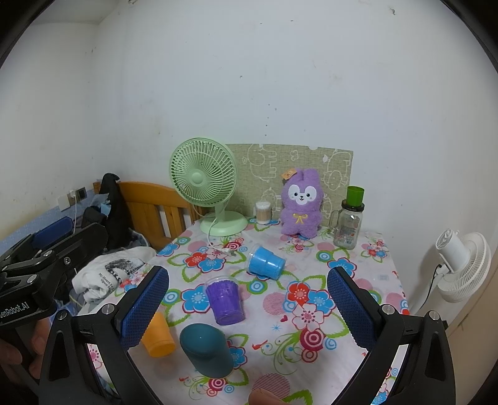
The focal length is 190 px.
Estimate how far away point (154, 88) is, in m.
0.66
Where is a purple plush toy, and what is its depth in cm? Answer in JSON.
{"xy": [300, 204], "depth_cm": 58.0}
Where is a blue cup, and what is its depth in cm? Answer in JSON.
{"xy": [266, 262], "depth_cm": 42.6}
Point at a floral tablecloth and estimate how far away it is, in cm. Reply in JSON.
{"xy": [327, 259], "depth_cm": 49.8}
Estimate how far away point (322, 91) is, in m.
0.49
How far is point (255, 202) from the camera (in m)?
0.74
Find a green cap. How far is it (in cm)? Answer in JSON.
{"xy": [355, 196], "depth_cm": 47.1}
